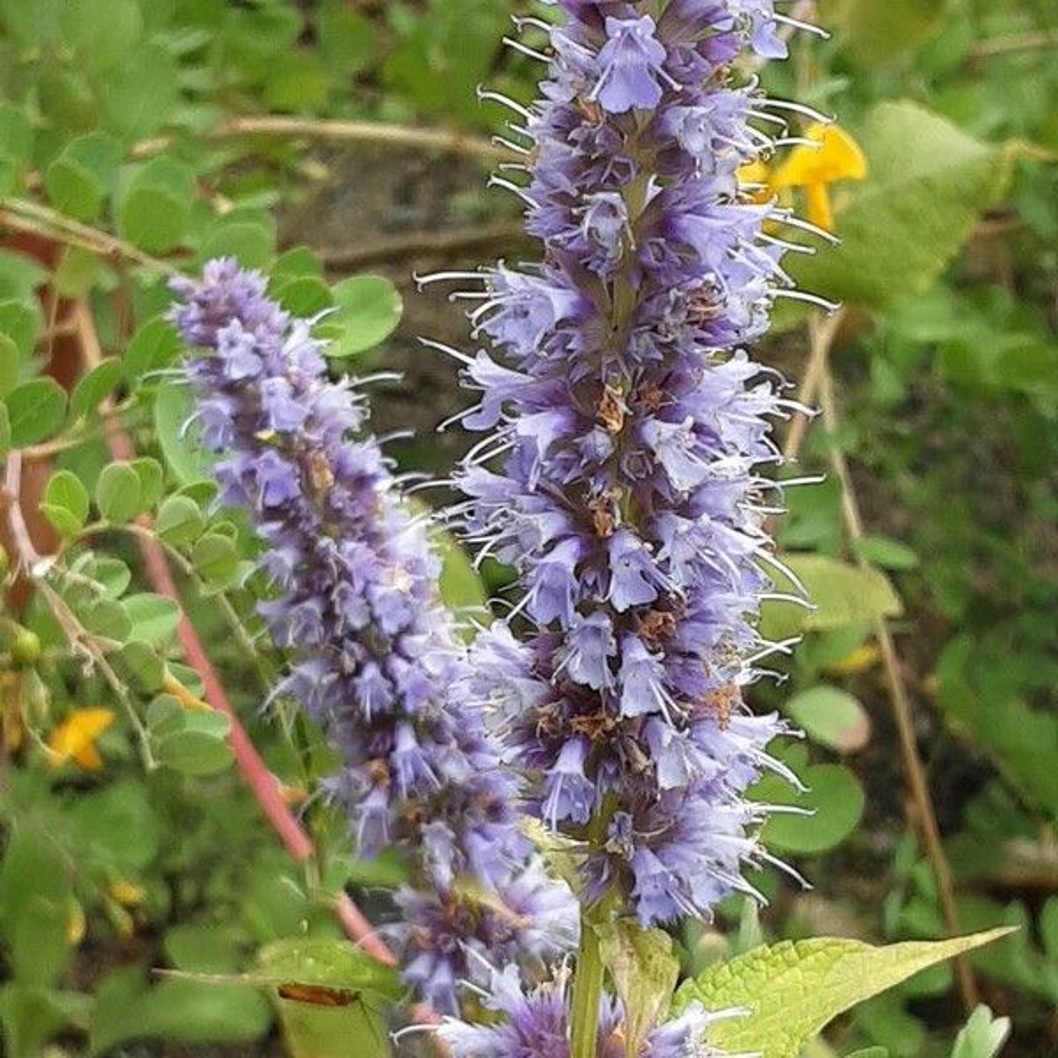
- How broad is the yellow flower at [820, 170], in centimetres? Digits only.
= 1.3
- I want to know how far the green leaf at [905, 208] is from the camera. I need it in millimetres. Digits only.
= 393
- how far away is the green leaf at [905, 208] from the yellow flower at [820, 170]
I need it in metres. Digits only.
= 0.033
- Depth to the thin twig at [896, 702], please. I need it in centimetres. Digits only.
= 41.1
